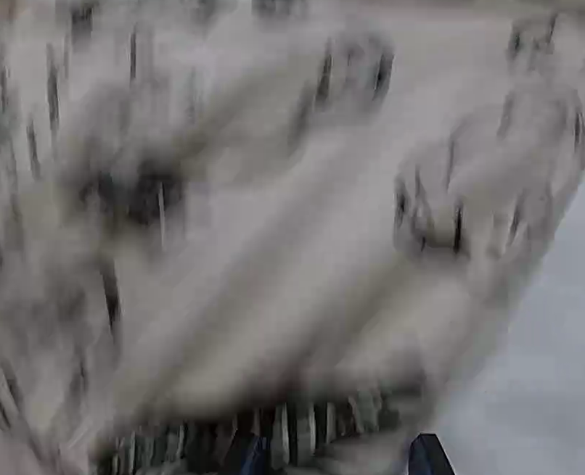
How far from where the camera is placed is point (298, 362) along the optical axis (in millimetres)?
128

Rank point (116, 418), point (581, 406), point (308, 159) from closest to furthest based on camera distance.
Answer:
point (581, 406)
point (116, 418)
point (308, 159)

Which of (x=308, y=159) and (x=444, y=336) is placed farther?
(x=308, y=159)

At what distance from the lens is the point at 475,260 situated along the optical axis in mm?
137

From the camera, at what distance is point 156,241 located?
15.7cm

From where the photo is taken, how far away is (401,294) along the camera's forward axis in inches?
5.26

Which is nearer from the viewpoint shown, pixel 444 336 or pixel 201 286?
pixel 444 336

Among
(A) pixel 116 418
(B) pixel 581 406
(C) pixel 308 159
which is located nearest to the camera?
(B) pixel 581 406

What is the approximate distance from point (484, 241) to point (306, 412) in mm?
81

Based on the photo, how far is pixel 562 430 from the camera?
0.340ft

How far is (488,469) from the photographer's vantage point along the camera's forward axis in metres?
0.102

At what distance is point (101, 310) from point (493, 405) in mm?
137

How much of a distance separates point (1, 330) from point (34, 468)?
2.49 inches

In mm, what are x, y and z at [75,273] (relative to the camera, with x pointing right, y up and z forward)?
(-86, -11, 162)

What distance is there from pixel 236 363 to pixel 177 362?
21mm

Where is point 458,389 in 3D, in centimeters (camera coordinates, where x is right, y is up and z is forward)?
(4.8, -4.3, 11.8)

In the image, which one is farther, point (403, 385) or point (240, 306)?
point (240, 306)

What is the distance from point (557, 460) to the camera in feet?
0.325

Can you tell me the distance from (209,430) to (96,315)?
0.064m

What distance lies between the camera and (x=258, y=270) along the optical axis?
145 mm

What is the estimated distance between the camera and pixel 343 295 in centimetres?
13.6

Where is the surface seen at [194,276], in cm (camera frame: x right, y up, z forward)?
(-3.3, -1.3, 14.9)
